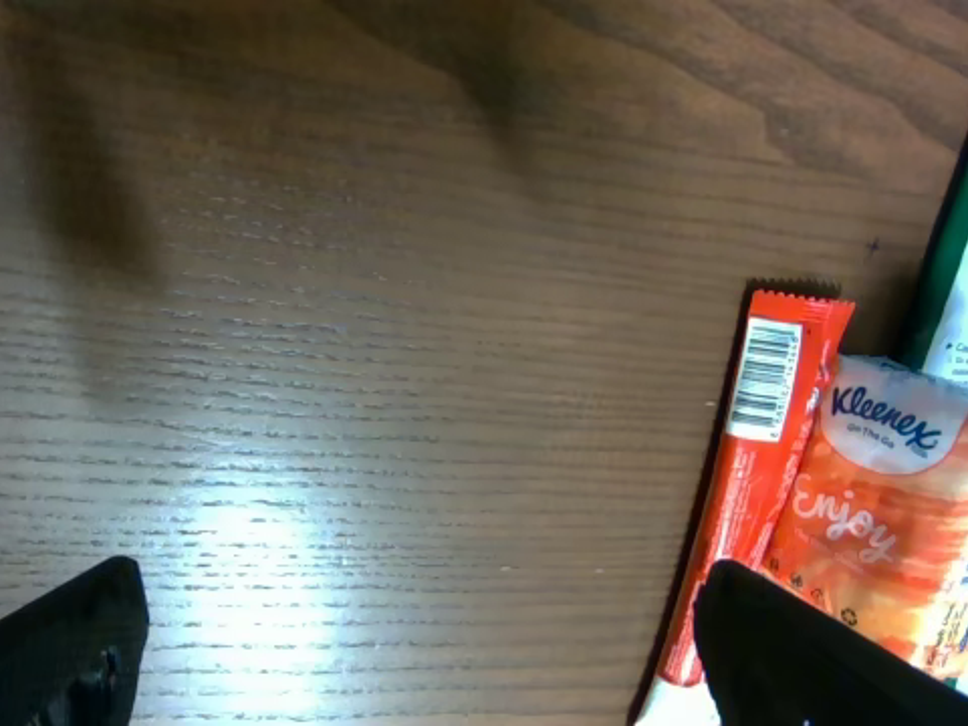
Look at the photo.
Which side should I shove the orange Kleenex pack at <896, 507> from, right or left, so it slides out of the frame across the closer side edge?
Left
If someone wants the gripper to touch the orange-red bar at <765, 464>, which way, right or left, should they move it in the camera's view?
Right
Stitching this image onto the right end of a panorama, would the orange Kleenex pack at <896, 507> sit nearer the stitch line than the far edge?
No
If only the right half of the picture were kept, would the orange-red bar at <765, 464> be cropped out?
No
